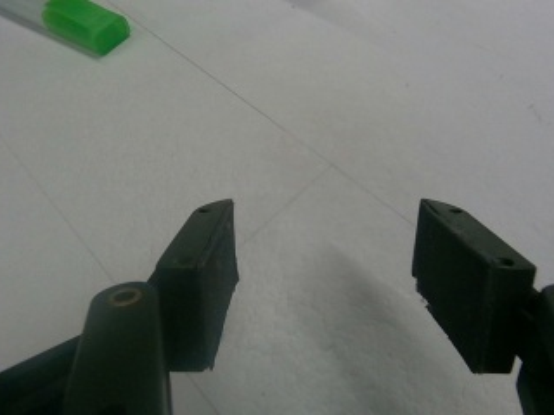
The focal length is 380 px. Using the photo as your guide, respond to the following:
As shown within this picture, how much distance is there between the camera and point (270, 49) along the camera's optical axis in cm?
19.8

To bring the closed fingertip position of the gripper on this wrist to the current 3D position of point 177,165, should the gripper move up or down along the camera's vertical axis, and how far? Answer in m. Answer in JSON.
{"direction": "up", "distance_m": 0.025}

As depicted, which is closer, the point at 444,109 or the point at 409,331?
the point at 409,331

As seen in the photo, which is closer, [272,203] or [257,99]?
[272,203]

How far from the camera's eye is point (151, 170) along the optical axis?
163 mm

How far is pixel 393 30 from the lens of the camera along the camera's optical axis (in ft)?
0.659

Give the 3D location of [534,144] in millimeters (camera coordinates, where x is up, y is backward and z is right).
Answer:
(28, -159, 113)

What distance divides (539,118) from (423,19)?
0.083 metres

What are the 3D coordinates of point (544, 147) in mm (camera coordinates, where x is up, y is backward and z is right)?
(26, -158, 117)

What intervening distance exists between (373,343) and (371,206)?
0.052m

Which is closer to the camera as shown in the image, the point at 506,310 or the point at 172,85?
the point at 506,310

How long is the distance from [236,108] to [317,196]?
6.1 cm

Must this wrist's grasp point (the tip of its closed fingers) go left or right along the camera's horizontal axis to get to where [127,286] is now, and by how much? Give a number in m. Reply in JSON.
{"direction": "left", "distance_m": 0.041}

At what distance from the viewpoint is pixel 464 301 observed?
0.249 feet

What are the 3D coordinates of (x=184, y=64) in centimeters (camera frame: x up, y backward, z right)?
(7.4, -19.5, -4.7)

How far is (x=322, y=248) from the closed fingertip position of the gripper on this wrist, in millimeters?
31

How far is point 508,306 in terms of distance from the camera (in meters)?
0.068

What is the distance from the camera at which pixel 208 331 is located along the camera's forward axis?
7.4 centimetres

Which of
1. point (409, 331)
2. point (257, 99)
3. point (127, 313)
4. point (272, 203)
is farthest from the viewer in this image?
point (257, 99)

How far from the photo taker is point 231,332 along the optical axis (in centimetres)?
12.9

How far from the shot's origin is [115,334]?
0.058 meters

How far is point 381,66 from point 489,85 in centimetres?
5.2

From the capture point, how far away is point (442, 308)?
85 millimetres

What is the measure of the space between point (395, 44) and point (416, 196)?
0.093m

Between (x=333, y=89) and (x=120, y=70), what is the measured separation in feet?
0.359

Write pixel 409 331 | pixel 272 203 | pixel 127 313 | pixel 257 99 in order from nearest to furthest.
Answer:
1. pixel 127 313
2. pixel 409 331
3. pixel 272 203
4. pixel 257 99

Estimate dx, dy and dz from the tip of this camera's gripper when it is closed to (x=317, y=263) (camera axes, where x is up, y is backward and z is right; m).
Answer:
(-0.014, -0.027, 0.002)
